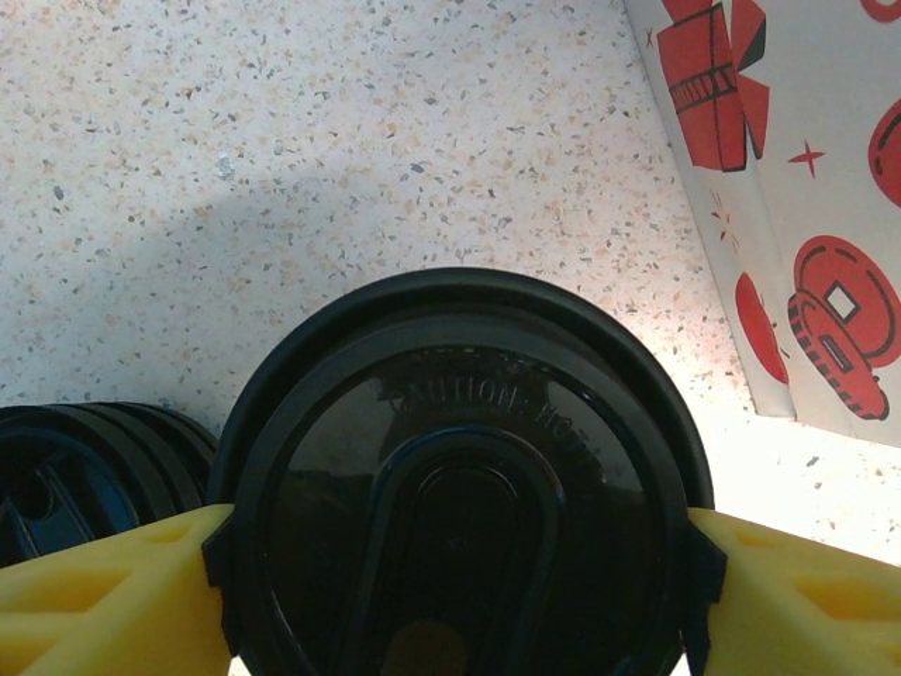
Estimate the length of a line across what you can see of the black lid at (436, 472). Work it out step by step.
True size ≈ 8.4 cm
Edge pixels: (213, 472), (706, 472)
Apparent size = 706 - 213 = 493 px
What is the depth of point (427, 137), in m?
0.21
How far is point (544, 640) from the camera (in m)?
0.09
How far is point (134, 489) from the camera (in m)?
0.14
